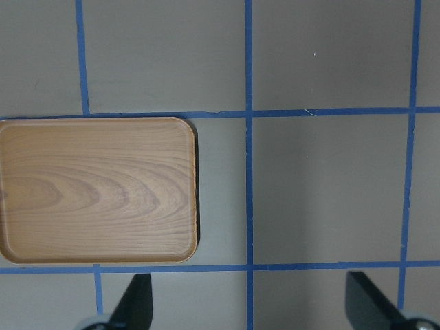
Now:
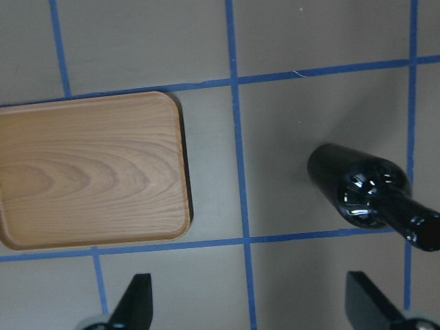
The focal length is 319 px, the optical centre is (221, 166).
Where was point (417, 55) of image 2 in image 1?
[416, 105]
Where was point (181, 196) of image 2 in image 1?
[190, 219]
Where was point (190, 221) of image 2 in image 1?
[196, 245]
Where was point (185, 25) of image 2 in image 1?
[208, 59]
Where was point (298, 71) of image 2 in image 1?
[308, 110]
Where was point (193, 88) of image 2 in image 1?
[210, 117]
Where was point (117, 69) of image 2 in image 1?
[139, 93]
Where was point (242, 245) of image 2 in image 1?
[245, 271]
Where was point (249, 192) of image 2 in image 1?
[255, 219]
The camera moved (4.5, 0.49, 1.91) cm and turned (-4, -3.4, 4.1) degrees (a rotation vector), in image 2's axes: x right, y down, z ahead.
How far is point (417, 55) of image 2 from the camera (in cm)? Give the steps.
In image 1: (416, 105)
Lens distortion: small
Without the rotation = (416, 105) rotated by (4, 3.4, -4.1) degrees = (441, 63)
Shift in x = 441 − 417 = 24 px
Pixels from centre = 441 − 221 = 220 px
Depth = (focal length × move right − pixels from centre × move ahead) / shift = (319 × 4.5 − 220 × 1.91) / 24 = (1435.5 − 420.2) / 24 = 1015.3 / 24 = 42.3 cm
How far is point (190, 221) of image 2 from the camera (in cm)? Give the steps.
In image 1: (196, 245)
Lens distortion: small
Without the rotation = (196, 245) rotated by (4, 3.4, -4.1) degrees = (220, 222)
Shift in x = 220 − 190 = 30 px
Pixels from centre = 220 − 221 = -1 px
Depth = (focal length × move right − pixels from centre × move ahead) / shift = (319 × 4.5 − (-1) × 1.91) / 30 = (1435.5 − (-1.91)) / 30 = 1437.41 / 30 = 47.9 cm
